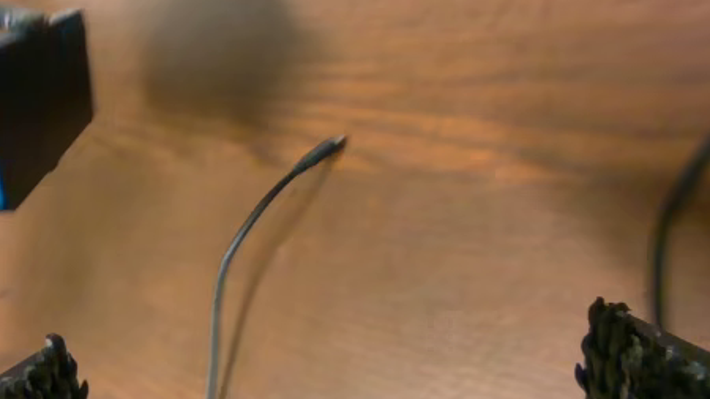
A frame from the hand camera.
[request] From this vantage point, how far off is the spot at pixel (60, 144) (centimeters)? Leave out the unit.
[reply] 28.1
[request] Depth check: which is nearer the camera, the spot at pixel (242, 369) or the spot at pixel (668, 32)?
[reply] spot at pixel (668, 32)
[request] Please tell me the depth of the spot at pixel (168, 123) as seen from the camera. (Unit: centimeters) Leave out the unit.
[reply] 40.6
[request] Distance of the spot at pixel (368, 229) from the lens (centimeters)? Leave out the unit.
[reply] 28.0
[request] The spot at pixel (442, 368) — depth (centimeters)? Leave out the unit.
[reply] 23.8
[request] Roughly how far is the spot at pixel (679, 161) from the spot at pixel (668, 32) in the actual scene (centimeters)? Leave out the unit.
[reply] 6.1
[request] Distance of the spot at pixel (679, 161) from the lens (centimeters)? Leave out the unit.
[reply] 21.6
